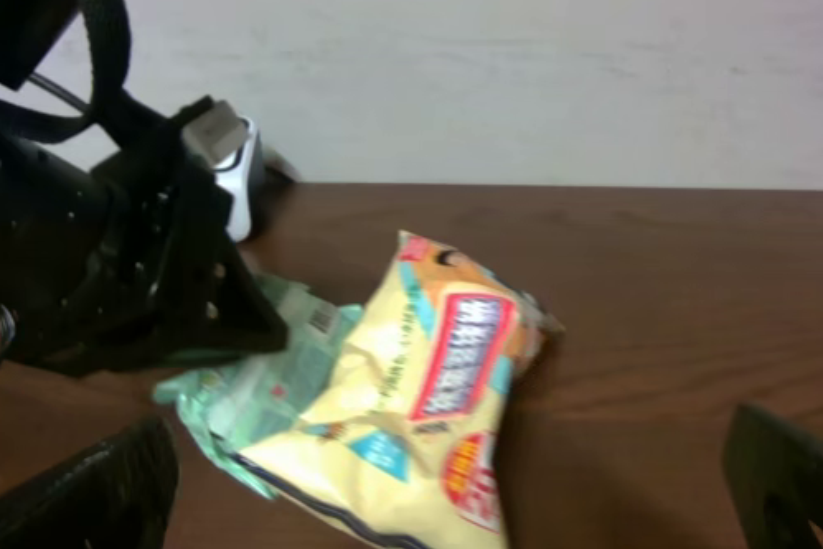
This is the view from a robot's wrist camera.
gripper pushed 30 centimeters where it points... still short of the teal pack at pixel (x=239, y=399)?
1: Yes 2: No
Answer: 2
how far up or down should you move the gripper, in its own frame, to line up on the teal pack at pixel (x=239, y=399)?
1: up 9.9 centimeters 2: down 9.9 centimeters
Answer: 2
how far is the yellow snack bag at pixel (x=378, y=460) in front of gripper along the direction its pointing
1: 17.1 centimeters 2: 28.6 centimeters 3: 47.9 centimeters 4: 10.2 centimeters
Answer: 4
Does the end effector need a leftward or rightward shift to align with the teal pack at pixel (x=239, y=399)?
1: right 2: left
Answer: 2
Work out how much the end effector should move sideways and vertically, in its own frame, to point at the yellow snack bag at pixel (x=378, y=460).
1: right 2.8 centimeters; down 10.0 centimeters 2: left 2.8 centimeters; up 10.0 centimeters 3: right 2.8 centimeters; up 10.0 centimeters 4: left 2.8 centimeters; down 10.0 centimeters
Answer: 4
